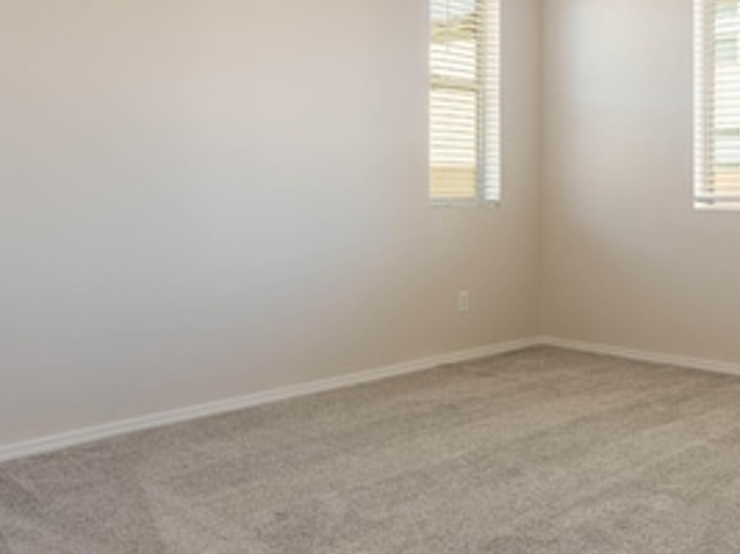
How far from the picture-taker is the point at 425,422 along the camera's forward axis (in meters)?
4.26

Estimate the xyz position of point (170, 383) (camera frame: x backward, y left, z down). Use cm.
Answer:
(-447, 86, 47)

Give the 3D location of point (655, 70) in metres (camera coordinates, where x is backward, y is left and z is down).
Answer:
(-5.22, -1.71, -1.24)

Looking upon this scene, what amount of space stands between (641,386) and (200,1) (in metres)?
2.92

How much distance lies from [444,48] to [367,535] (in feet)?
10.8

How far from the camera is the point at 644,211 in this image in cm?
535

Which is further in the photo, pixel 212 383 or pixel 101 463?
pixel 212 383

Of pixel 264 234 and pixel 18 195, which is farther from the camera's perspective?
pixel 264 234

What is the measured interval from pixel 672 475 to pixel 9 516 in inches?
88.8

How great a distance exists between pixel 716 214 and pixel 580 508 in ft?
8.33

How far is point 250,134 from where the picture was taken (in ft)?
15.2

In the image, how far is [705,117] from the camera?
5043mm

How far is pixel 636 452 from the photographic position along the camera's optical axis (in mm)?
3625

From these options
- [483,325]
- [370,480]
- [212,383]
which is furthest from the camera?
[483,325]

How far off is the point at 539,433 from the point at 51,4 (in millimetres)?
2689

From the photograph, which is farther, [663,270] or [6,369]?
[663,270]

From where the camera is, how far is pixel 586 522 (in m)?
2.94

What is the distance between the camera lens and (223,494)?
3.44 m

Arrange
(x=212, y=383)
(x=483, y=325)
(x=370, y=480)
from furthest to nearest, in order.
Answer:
(x=483, y=325)
(x=212, y=383)
(x=370, y=480)

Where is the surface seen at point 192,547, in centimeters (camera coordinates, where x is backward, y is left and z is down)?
(-298, 50, 80)

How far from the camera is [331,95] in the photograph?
16.1 feet

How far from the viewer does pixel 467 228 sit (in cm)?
560

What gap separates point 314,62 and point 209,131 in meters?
0.70
